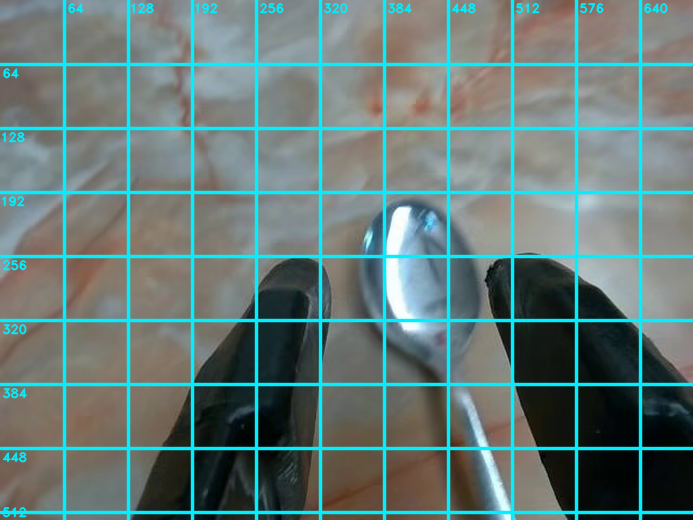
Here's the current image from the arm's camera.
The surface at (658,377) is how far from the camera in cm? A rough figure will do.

Approx. 6 cm

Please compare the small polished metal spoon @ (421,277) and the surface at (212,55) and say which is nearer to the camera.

The small polished metal spoon @ (421,277)

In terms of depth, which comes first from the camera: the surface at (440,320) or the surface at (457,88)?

The surface at (440,320)

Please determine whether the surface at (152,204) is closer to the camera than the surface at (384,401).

No

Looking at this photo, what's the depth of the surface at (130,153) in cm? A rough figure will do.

Approx. 22 cm

